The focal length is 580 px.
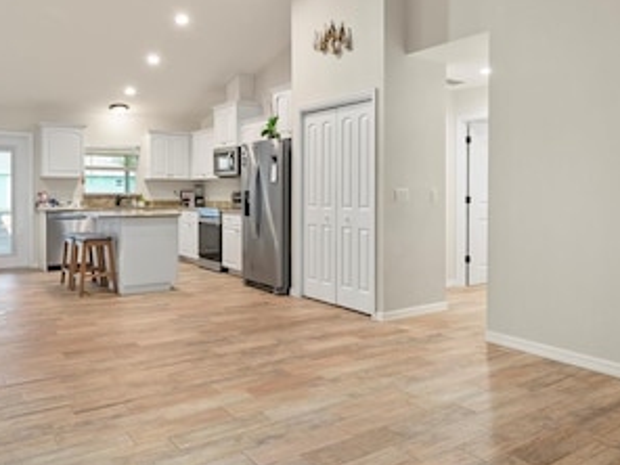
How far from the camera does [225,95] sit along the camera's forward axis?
9228 mm

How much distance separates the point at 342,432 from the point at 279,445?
30 cm

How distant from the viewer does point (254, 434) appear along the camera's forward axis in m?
2.75

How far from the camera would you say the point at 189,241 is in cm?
928

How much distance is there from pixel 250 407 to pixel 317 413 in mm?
356

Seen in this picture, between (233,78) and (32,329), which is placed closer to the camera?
(32,329)

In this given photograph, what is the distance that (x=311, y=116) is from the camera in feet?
19.1

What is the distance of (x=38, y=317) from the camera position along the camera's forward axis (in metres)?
5.30

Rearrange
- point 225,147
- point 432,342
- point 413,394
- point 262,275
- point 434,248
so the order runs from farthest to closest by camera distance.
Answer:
point 225,147 > point 262,275 > point 434,248 > point 432,342 > point 413,394

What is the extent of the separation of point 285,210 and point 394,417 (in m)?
3.52

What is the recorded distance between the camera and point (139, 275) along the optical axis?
644cm

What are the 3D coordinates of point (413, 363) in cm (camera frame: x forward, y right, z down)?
(377, 68, 82)

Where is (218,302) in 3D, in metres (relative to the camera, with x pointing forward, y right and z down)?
(5.90, -0.88, 0.67)

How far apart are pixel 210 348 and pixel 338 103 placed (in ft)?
8.24

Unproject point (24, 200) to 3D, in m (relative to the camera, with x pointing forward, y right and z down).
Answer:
(8.79, -4.18, -0.52)

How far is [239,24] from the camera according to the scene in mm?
7100

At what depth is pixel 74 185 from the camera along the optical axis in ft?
29.8

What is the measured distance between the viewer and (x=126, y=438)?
8.96ft

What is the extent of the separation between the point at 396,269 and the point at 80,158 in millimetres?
5924

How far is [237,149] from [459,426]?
595 cm

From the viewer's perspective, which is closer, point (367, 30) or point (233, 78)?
point (367, 30)

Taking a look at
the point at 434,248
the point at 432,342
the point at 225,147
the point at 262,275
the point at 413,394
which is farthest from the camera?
the point at 225,147

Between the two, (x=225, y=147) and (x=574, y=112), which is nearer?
(x=574, y=112)
